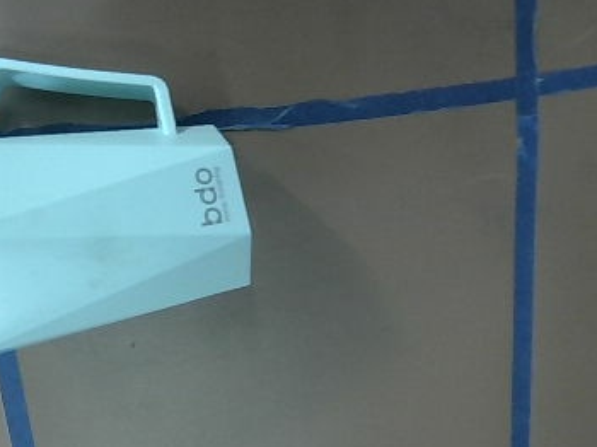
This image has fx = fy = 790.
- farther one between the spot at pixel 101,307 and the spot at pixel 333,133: the spot at pixel 333,133
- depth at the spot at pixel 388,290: 37.4 centimetres
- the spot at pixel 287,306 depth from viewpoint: 36.5 centimetres
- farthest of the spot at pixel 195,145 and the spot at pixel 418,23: the spot at pixel 418,23
